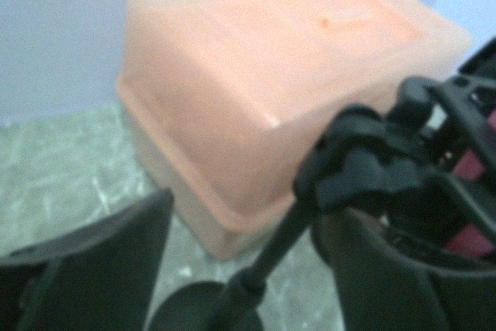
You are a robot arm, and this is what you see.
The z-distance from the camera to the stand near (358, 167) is 11 cm.
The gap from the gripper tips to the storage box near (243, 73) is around 10 cm.
